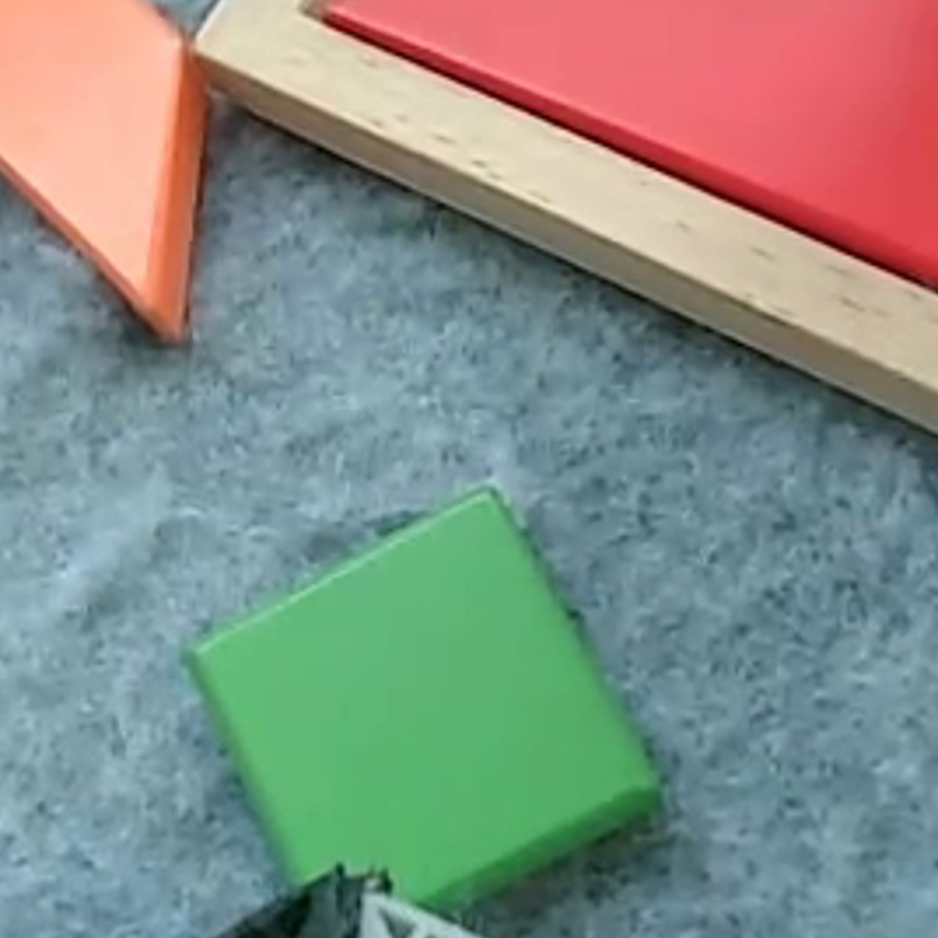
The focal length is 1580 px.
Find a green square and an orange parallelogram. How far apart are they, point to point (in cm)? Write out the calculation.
Green square: at (428, 705), depth: about 15.1 cm
Orange parallelogram: at (54, 78), depth: about 17.9 cm
Difference in the image plane: about 8.2 cm
Depth difference = 17.9 - 15.1 = 2.8 cm
Distance = sqrt(difference in the image plane^2 + depth difference^2) = sqrt(8.2^2 + 2.8^2) = 8.7 cm
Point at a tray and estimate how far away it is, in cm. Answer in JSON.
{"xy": [726, 274], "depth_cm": 16.0}
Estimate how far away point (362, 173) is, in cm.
17.9
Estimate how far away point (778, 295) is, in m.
0.16
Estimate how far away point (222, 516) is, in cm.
17.0
